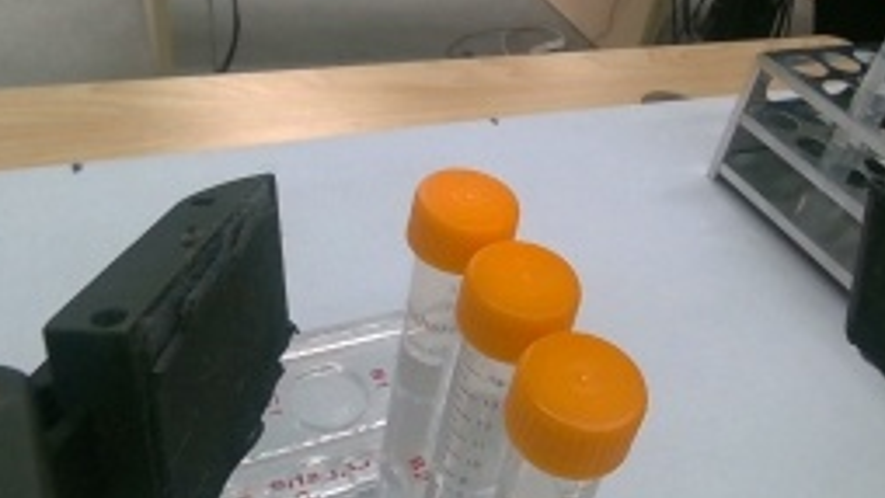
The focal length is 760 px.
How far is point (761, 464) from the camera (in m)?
0.259
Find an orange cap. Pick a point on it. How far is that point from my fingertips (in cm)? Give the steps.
Where the fingertips would meet: pixel (557, 222), depth ≈ 11.2 cm
Orange cap: pixel (576, 395), depth ≈ 11.3 cm
Forward = object depth - fingertip depth = 11.3 - 11.2 = 0.1 cm
Right of the fingertips ≈ 0.3 cm
Down from the fingertips ≈ 2.6 cm
Straight-line distance = sqrt(forward^2 + right^2 + down^2) = sqrt(0.1^2 + 0.3^2 + 2.6^2) = 2.6 cm
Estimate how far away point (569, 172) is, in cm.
37.9
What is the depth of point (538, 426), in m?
0.112
